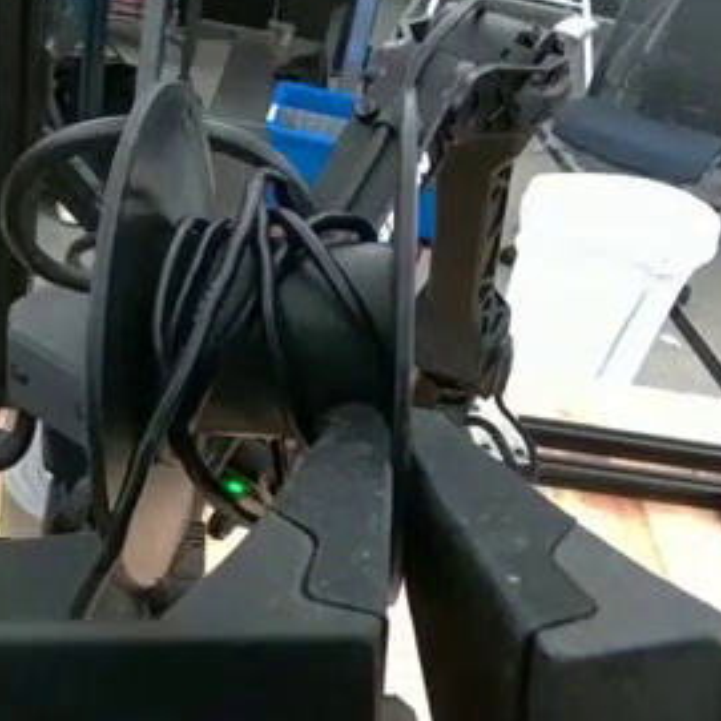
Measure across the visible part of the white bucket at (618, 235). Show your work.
Actual size ~ 35.0 cm
Edge pixels: (513, 280), (670, 305)
Size in the image = sqrt((670 - 513)**2 + (305 - 280)**2) = 159 px
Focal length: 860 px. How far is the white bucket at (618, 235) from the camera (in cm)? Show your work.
Distance from the camera = focal length * actual size / size in the image = 860 * 35.0 / 159 = 189.3 cm
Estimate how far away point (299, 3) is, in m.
3.468
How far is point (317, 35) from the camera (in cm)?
346.6
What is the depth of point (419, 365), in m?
0.686
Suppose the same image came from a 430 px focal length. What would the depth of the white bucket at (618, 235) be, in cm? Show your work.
Distance from the camera = focal length * actual size / size in the image = 430 * 35.0 / 159 = 94.7 cm
